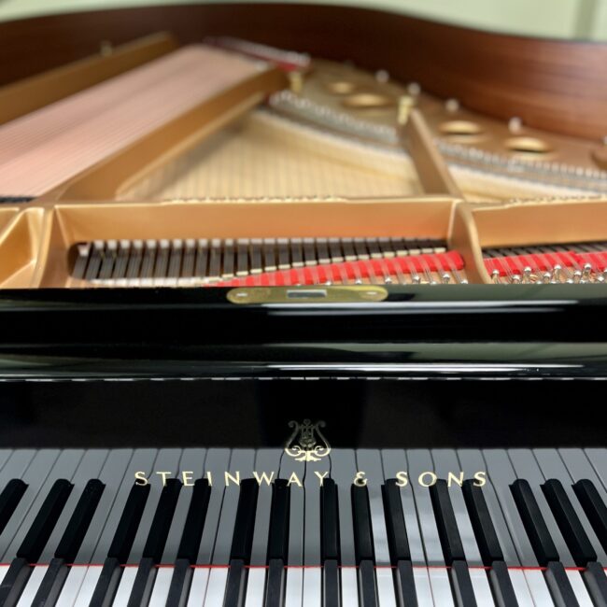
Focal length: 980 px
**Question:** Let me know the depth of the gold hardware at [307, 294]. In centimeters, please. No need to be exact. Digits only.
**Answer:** 78

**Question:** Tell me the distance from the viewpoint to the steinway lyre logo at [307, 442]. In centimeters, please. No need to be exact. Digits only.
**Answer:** 75

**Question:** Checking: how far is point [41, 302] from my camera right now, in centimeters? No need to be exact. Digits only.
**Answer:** 77

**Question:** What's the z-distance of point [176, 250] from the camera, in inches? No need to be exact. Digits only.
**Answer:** 41

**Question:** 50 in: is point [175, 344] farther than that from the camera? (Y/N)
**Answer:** N.

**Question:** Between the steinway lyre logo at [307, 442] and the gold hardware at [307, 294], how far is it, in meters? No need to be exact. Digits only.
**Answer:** 0.12

